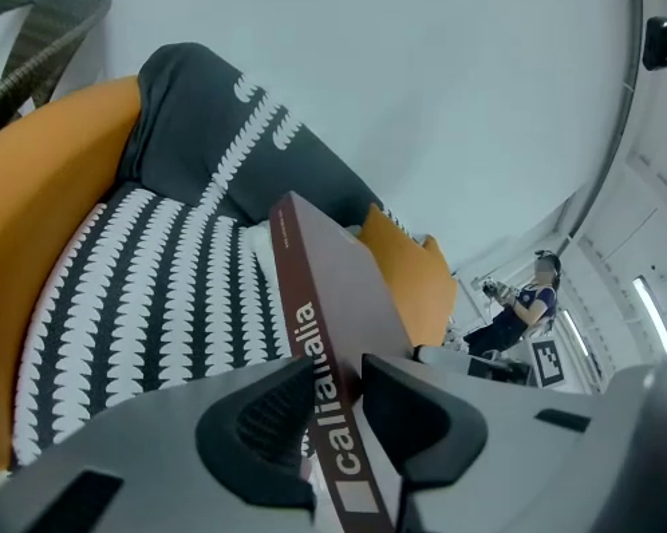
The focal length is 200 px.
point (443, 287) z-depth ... 75cm.
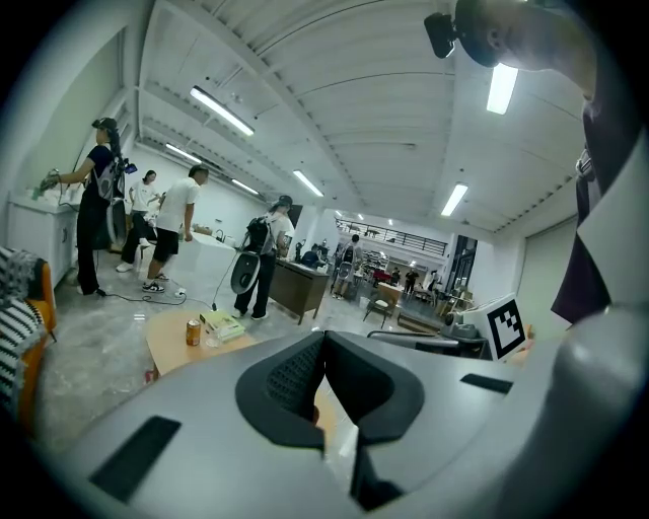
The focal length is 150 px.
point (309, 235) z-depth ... 484cm.
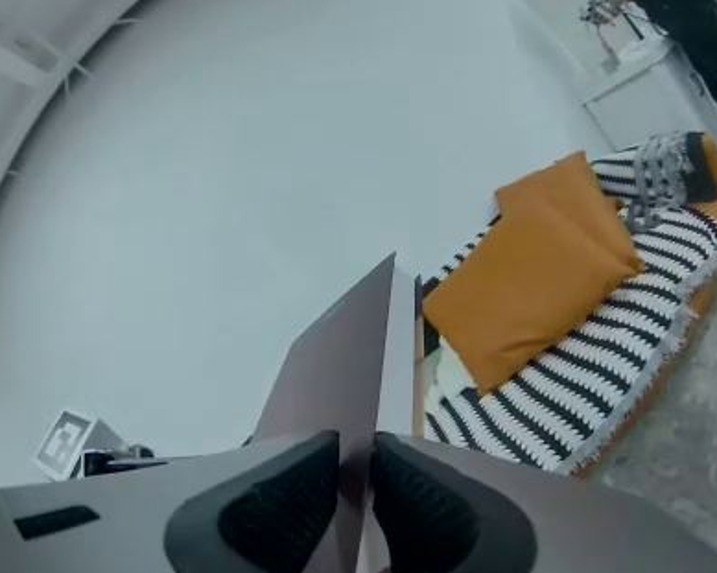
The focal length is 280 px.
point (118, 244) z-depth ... 105cm.
